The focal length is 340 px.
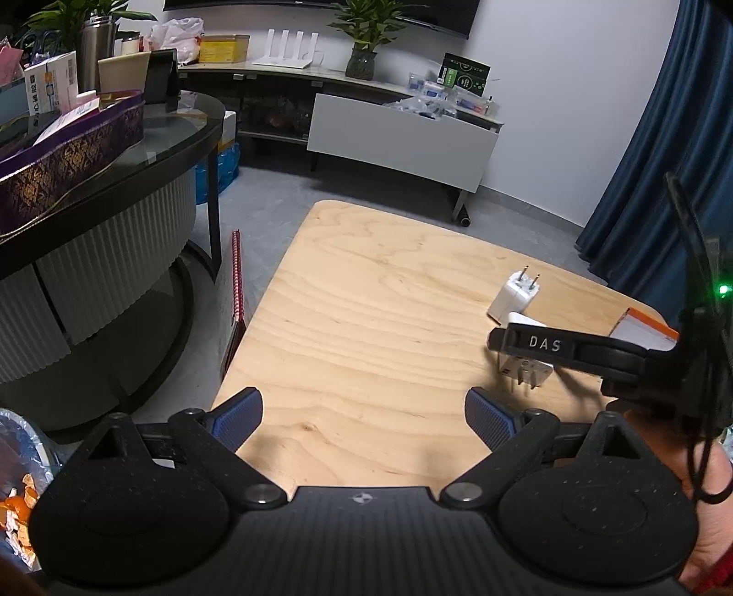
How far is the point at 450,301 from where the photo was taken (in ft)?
0.883

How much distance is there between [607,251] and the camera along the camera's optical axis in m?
1.081

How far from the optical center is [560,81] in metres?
0.907

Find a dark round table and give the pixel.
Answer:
(137,151)

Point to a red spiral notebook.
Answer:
(236,293)

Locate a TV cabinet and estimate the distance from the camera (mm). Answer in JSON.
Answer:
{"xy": [398, 137], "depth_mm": 855}

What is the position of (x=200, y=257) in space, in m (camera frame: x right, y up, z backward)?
(-0.377, 0.117, -0.680)

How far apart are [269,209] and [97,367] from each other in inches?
24.99

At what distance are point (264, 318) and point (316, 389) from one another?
0.199 feet

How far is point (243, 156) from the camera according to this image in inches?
42.67

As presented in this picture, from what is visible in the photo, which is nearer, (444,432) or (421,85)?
(444,432)

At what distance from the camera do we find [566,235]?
53.53 inches

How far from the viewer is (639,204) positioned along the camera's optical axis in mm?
911

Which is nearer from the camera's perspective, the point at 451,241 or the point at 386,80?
the point at 451,241

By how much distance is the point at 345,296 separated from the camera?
0.242m

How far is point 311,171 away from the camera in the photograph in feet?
3.715

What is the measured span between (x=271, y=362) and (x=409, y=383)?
8.3cm

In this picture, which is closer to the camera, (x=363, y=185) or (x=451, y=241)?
(x=451, y=241)

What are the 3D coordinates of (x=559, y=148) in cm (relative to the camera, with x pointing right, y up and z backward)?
(78.4, 66.8, -110.8)

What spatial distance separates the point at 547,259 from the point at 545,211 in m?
0.335
